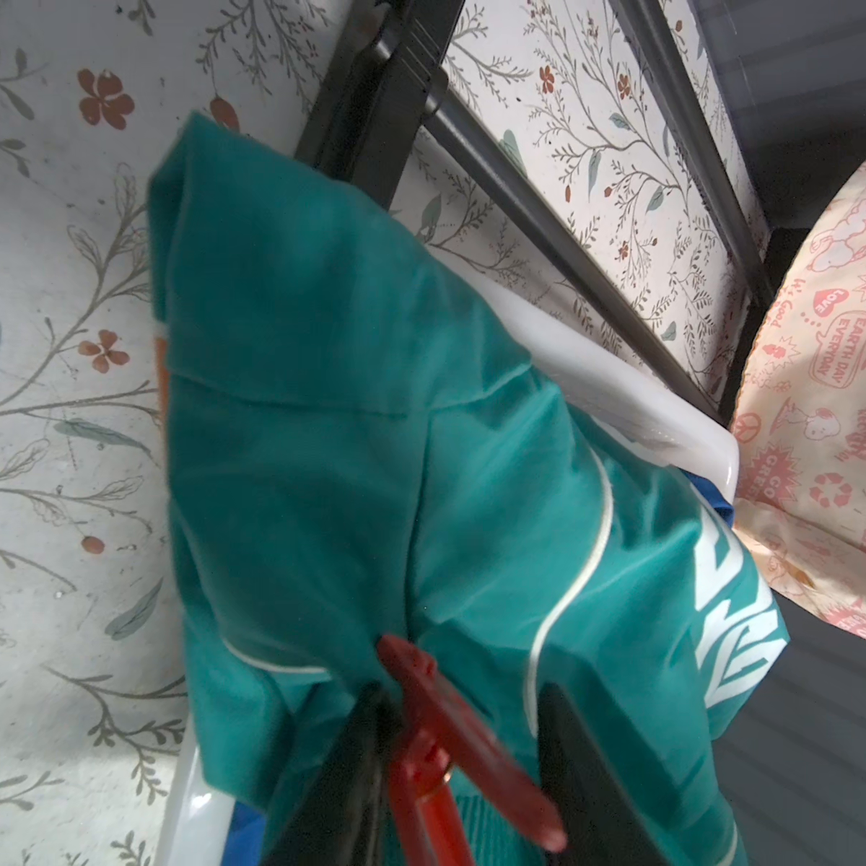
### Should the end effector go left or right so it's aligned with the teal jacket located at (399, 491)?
The teal jacket located at (399, 491)? left.

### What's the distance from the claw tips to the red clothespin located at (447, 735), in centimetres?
My estimate: 1.6 centimetres.

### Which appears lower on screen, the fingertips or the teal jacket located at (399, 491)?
In the frame, the fingertips appear lower than the teal jacket located at (399, 491).

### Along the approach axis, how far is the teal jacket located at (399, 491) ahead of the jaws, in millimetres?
About 25 millimetres along the axis.

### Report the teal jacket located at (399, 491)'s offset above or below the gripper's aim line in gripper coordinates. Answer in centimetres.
Move the gripper 3.0 centimetres up.

